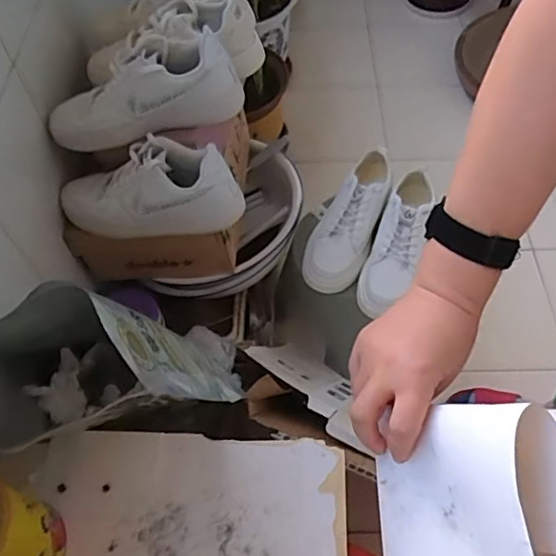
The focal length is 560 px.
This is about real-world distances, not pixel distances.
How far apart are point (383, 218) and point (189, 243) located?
1.114ft

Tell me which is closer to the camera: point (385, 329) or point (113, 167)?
point (385, 329)

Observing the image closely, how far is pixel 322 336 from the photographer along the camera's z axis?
3.632ft

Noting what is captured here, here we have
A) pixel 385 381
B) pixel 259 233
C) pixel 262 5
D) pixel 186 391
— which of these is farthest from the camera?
pixel 262 5

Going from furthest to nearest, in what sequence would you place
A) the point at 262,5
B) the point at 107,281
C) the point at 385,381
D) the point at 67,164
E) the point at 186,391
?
the point at 262,5, the point at 107,281, the point at 67,164, the point at 186,391, the point at 385,381

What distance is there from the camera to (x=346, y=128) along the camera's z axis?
5.220ft

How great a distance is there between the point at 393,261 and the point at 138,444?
0.506 meters

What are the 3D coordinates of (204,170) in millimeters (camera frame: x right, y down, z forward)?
(-97, -142, 736)

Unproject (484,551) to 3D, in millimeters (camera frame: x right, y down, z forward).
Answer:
(128, 170, 348)

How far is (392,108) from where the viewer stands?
1.642m

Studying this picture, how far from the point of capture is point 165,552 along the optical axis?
0.586 meters

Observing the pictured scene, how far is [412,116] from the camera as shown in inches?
63.88

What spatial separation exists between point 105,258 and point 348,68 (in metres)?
1.230

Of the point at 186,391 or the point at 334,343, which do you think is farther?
the point at 334,343

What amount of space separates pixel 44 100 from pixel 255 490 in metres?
0.798

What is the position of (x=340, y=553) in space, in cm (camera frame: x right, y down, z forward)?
(6.5, 28.5, 58.0)

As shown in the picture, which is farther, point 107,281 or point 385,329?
point 107,281

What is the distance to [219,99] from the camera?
0.777 m

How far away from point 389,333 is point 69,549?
0.428 m

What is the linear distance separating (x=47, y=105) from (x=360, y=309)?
2.235 ft

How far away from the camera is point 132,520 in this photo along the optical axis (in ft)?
1.989

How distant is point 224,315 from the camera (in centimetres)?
106.6

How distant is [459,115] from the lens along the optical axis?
63.65 inches
